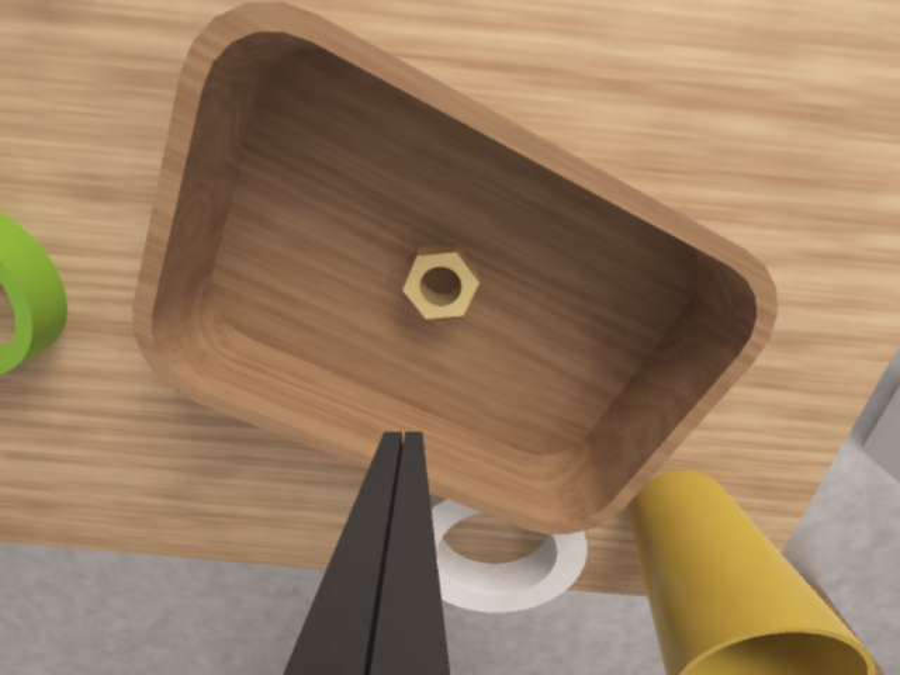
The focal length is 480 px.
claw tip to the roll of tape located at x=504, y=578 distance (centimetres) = 24
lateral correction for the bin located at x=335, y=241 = left
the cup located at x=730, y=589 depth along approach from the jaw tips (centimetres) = 3
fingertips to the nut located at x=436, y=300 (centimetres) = 1 right, then 0 up, then 11 forward
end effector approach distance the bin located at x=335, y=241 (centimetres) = 12
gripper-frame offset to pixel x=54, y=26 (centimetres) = 15 left, then 12 up, then 13 forward
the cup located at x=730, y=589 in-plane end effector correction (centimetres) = 14 right, then 11 down
